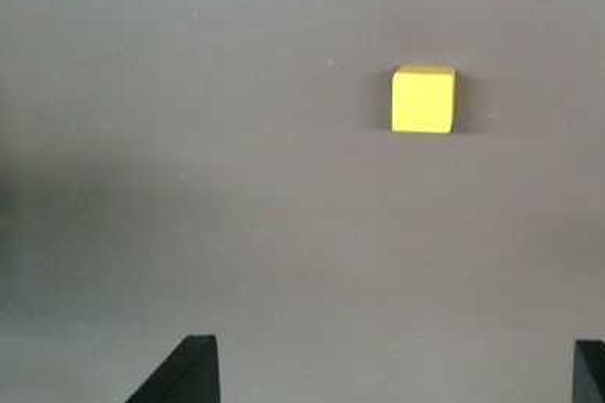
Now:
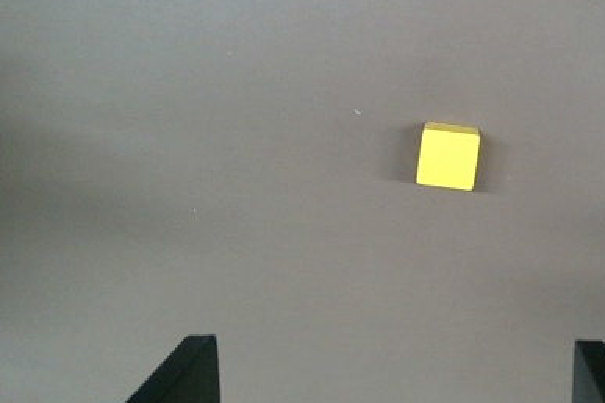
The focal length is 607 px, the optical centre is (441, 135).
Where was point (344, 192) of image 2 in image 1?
[326, 146]
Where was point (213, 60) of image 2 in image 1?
[179, 22]
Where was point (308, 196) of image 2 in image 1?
[291, 152]
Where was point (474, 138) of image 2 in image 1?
[447, 78]
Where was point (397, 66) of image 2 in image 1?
[365, 10]
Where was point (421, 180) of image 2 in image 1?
[396, 126]
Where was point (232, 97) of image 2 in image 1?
[203, 59]
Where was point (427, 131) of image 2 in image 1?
[398, 76]
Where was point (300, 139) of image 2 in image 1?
[276, 96]
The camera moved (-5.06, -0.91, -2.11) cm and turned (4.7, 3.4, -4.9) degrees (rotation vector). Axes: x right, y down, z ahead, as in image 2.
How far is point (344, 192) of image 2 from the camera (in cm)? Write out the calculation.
Same point in image 1: (326, 146)
Lens distortion: small
With the camera's turn undone = (326, 146) rotated by (-4.7, -3.4, 4.9) degrees = (285, 185)
Shift in x = 285 − 344 = -59 px
Pixels from centre = 285 − 441 = -156 px
Depth = (focal length × move right − pixels from centre × move ahead) / shift = (607 × (-5.06) − (-156) × (-2.11)) / (-59) = (-3071.42 − 329.16) / (-59) = -3400.58 / (-59) = 57.6 cm
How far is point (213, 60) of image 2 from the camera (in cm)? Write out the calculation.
Same point in image 1: (179, 22)
Lens distortion: small
With the camera's turn undone = (179, 22) rotated by (-4.7, -3.4, 4.9) degrees = (148, 47)
Shift in x = 148 − 213 = -65 px
Pixels from centre = 148 − 441 = -293 px
Depth = (focal length × move right − pixels from centre × move ahead) / shift = (607 × (-5.06) − (-293) × (-2.11)) / (-65) = (-3071.42 − 618.23) / (-65) = -3689.65 / (-65) = 56.8 cm
